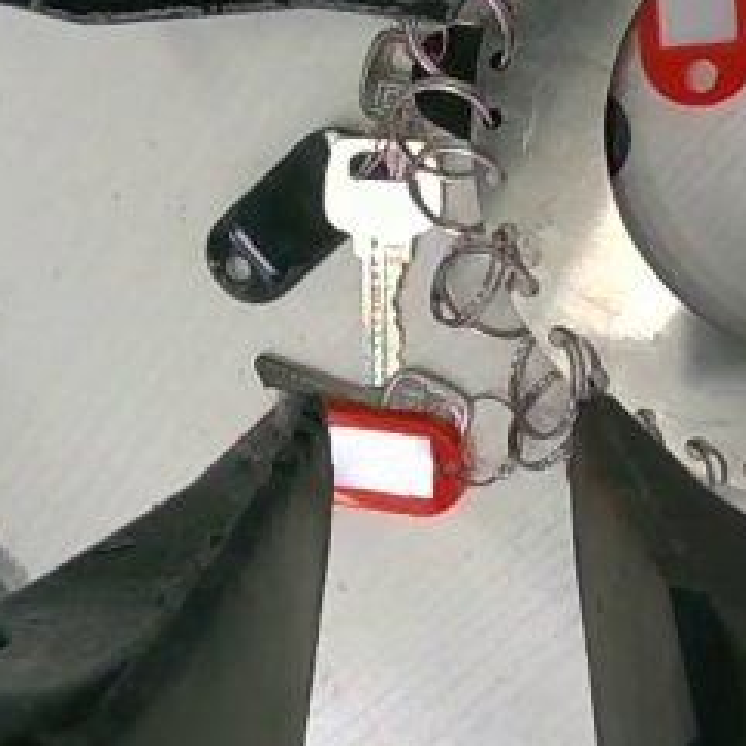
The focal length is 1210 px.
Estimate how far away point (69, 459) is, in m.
0.295
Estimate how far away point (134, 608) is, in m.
0.081
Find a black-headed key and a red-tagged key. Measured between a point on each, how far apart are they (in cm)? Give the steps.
Black-headed key: at (280, 230), depth ≈ 26.4 cm
Red-tagged key: at (391, 456), depth ≈ 25.7 cm
Offset in the image plane ≈ 5.4 cm
Depth offset = 26.4 − 25.7 = 0.7 cm
Distance = √(offset in the image plane² + depth offset²) = √(5.4² + 0.7²) = 5.4 cm
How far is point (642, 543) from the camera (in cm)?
9.6
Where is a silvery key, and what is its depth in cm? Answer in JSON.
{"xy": [373, 270], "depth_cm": 26.1}
